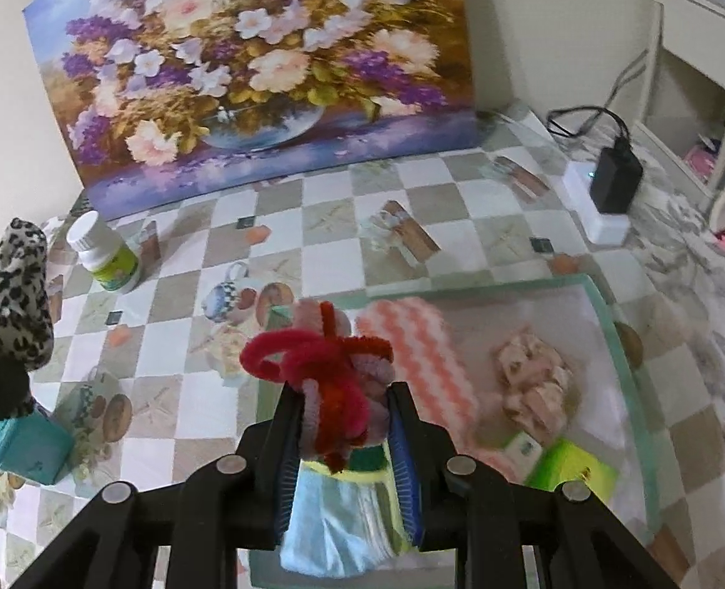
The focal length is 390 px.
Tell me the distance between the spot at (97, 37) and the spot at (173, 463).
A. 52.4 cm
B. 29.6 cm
A
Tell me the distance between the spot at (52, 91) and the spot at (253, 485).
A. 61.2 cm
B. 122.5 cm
A
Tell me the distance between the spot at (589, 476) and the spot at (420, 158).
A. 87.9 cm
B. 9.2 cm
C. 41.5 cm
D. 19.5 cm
C
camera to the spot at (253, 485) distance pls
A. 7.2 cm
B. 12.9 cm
A
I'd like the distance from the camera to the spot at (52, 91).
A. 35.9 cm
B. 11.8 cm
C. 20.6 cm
A
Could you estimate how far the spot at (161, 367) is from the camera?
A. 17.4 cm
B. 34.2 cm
B
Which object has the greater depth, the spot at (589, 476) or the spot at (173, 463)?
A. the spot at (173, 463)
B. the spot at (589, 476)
A
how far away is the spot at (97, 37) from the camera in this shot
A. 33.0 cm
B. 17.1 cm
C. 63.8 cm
A
